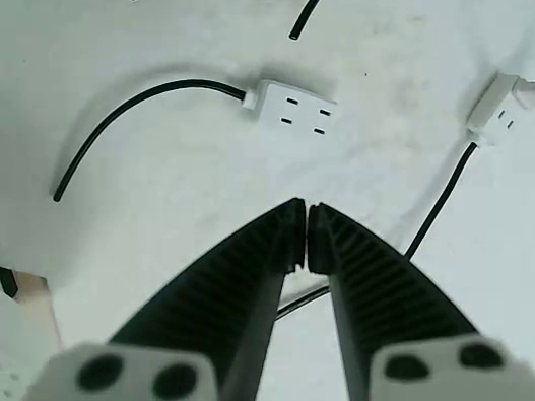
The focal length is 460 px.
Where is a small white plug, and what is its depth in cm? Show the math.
Position in the image: (511, 95)
Edge pixels: (497, 74), (522, 114)
Apparent span = sqrt((522 - 497)**2 + (114 - 74)**2) = 47 px
Actual span ~ 3.2 cm
Distance = focal length * actual span / apparent span = 460 * 3.2 / 47 = 31.3 cm
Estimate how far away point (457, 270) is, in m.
0.351
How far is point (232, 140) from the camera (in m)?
0.273
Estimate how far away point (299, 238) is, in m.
0.127
